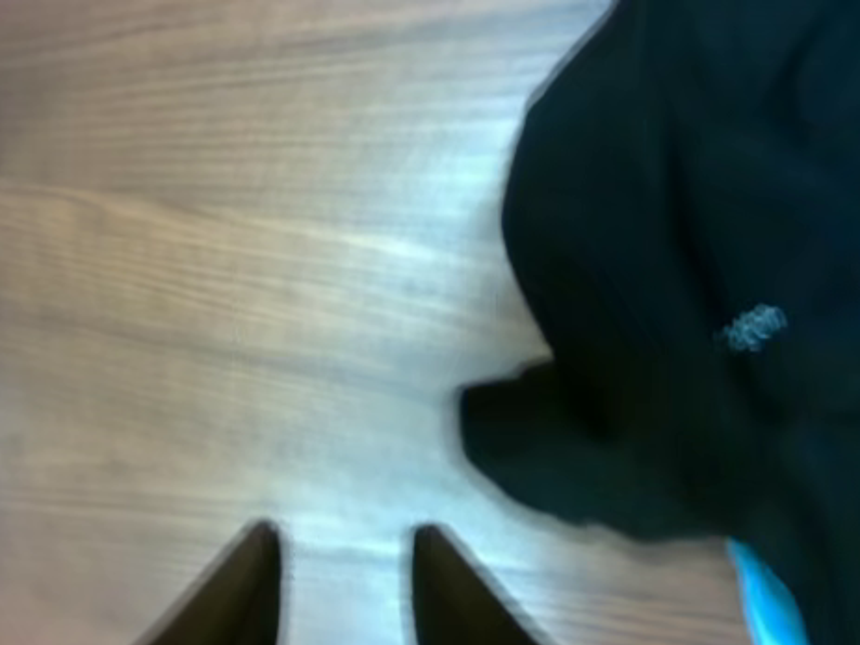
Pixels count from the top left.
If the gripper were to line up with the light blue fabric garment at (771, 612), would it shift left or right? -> Right.
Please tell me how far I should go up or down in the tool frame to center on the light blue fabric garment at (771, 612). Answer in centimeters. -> 16.9 cm down.
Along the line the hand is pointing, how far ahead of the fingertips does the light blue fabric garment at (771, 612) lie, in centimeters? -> Approximately 13.3 cm.
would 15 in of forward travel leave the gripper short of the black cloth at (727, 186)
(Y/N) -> N.
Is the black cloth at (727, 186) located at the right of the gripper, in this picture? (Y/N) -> Y.
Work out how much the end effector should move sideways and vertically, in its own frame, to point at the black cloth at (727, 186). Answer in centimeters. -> 16.2 cm right; 2.2 cm up.
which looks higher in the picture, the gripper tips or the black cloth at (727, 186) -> The black cloth at (727, 186).
